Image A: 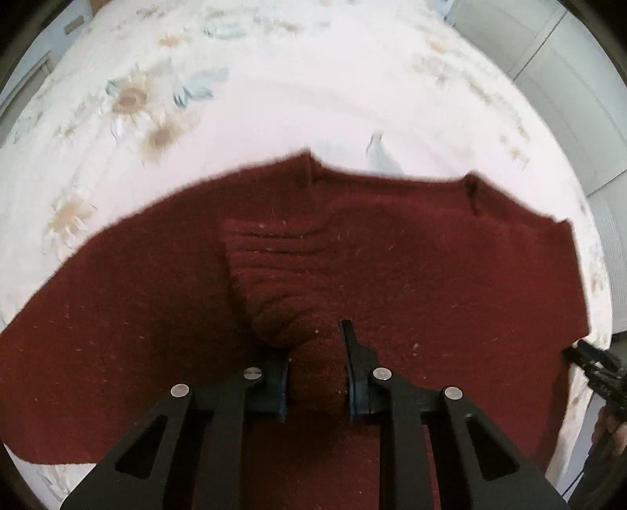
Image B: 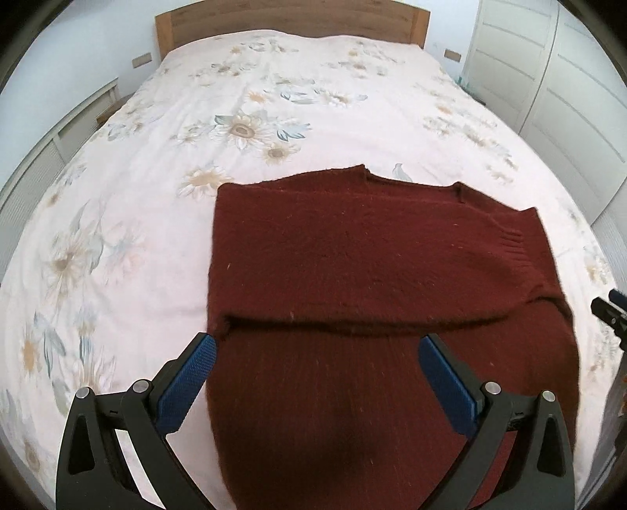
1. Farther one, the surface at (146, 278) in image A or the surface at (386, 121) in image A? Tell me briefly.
The surface at (386, 121) in image A lies farther out.
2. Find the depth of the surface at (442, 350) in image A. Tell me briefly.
It's 120 millimeters away.
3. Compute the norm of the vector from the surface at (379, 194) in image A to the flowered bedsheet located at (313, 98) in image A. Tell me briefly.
About 100 millimeters apart.
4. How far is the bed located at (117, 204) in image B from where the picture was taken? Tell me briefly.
That's 284 millimeters.
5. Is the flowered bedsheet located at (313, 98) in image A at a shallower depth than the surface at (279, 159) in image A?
Nope
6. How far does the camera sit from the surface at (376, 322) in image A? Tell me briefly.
That's 117 millimeters.
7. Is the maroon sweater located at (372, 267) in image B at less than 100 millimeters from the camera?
Nope
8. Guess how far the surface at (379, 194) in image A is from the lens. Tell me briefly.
137 millimeters.
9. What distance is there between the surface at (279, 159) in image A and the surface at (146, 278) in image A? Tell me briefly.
98 millimeters or so.
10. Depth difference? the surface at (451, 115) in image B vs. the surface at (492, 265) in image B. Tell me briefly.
The gap is 292 millimeters.
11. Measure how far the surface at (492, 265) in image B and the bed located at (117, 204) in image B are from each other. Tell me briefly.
Straight line: 561 millimeters.
